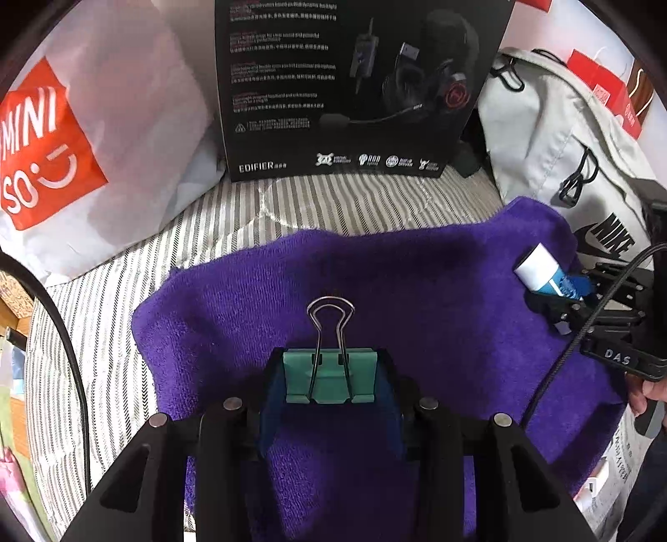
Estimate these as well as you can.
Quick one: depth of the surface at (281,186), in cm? 20.0 cm, roughly.
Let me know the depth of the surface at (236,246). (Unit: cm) Close to 16.9 cm.
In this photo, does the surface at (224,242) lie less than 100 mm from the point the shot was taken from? no
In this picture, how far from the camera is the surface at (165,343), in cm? Its depth is about 9.6 cm.
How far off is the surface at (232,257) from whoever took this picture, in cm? Its depth is about 11.9 cm.
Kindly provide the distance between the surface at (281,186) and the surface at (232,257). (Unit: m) About 0.107 m, straight-line.
